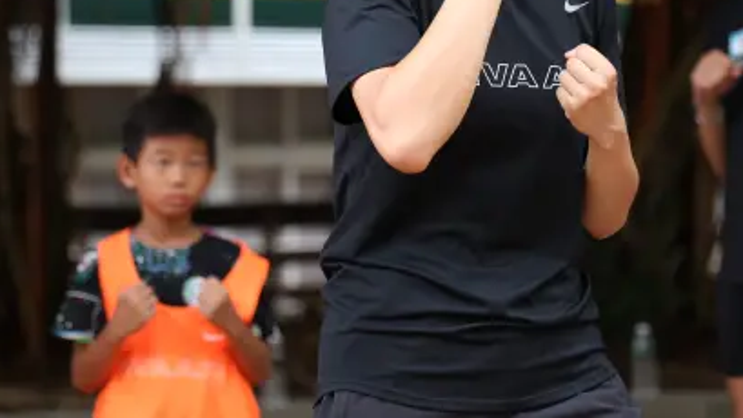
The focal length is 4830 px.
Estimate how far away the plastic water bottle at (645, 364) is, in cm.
1659.4
